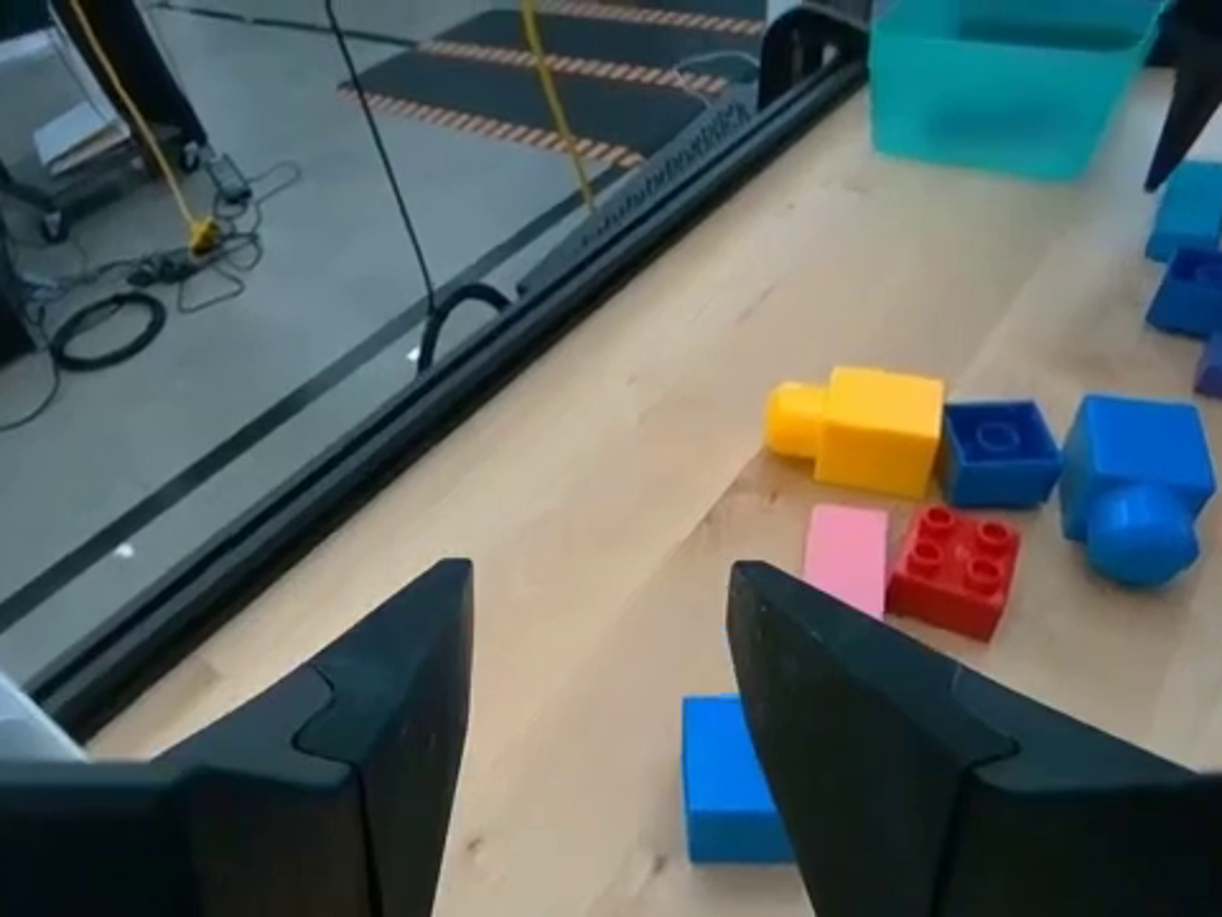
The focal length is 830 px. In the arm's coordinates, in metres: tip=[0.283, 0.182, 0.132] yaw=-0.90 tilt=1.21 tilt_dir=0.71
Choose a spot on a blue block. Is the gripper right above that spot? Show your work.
Blue block: pixel (721, 778)
Where the gripper would land: below the image
Error right in the image ≈ 0.025 m
Error up in the image ≈ 0.031 m
Image right, in the arm's axes = (cos(yaw), sin(yaw)) = (cos(-0.90), sin(-0.90)) = (0.622, -0.783)
Image up, in the arm's axes = (-sin(yaw), cos(yaw)) = (0.783, 0.622)
Move = error right * image right + error up * image up = 0.025 * (0.622, -0.783) + 0.031 * (0.783, 0.622) = (0.040, 0.000) m
Goal = tip + move = (0.283, 0.182) + (0.040, 0.000) = (0.323, 0.182) m
Length of the move = sqrt(0.040^2 + 0.000^2) = 0.040 m
Lined up (within 0.02 m)? 0.040 >= 0.02, so no
